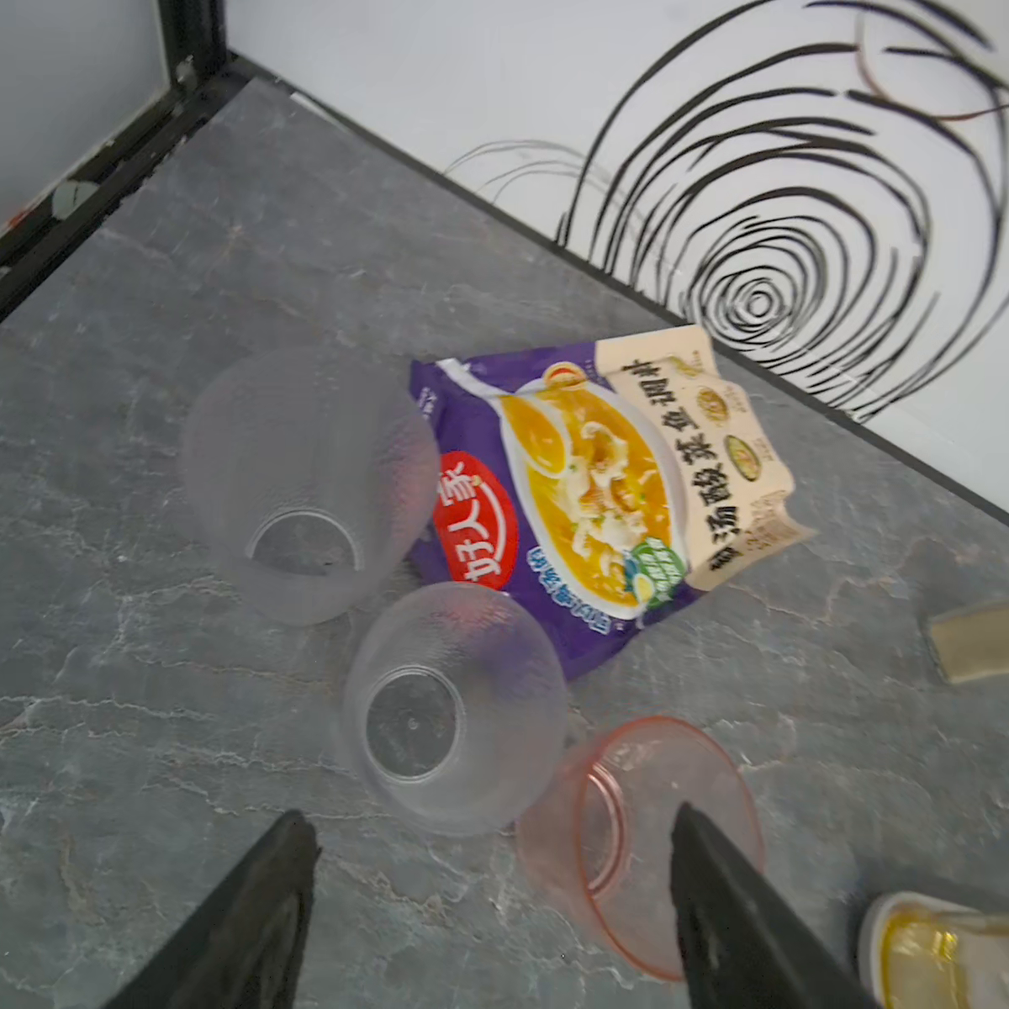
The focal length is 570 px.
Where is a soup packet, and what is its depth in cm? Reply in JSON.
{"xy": [615, 481], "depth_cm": 31.3}
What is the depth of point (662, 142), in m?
0.38
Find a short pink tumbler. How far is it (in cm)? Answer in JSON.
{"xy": [598, 832], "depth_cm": 25.8}
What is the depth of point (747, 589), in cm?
34.5
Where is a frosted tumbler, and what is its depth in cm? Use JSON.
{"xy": [452, 723], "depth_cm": 25.6}
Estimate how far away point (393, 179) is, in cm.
37.4
